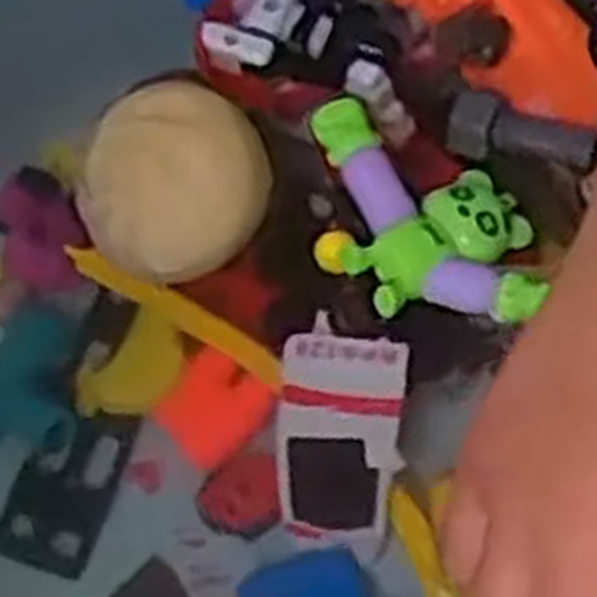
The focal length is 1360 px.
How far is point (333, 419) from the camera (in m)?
0.385
